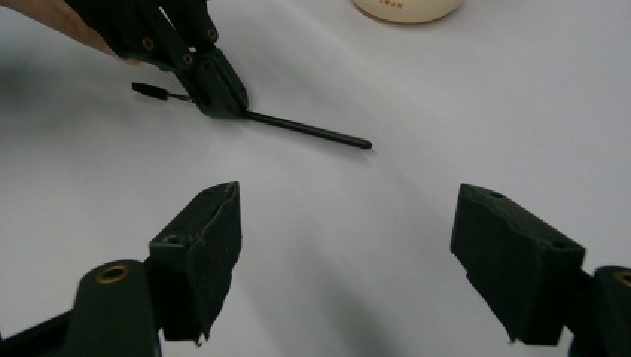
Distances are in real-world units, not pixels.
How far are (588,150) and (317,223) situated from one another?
0.546 ft

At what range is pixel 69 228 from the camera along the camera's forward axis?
0.18 meters

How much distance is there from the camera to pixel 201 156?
0.655ft

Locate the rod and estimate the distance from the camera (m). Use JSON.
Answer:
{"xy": [313, 131], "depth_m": 0.202}

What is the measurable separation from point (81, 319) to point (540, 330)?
0.297 feet

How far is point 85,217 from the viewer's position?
181 mm

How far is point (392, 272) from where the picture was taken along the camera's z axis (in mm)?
158

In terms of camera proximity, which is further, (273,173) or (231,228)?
(273,173)

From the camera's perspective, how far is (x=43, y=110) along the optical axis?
0.746 ft

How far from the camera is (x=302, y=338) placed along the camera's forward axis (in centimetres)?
14.4

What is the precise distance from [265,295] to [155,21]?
5.64 inches

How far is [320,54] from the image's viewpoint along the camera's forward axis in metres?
0.24

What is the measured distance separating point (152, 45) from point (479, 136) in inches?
7.51

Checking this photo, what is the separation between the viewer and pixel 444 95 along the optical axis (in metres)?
0.22

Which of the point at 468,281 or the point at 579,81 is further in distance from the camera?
the point at 579,81

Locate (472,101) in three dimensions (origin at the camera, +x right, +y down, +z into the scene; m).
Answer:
(0.104, -0.051, 0.214)

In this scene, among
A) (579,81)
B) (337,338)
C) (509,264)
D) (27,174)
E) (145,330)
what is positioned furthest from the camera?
(579,81)

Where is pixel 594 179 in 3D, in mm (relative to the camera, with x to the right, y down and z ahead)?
(157, 1, 180)
